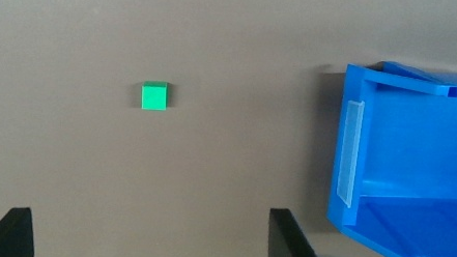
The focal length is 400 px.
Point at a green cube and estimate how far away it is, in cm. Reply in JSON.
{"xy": [154, 91], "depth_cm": 57.5}
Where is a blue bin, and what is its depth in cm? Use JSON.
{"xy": [419, 187], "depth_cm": 63.0}
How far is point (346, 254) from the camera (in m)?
0.659
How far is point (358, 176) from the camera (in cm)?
55.5
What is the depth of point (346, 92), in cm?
57.0
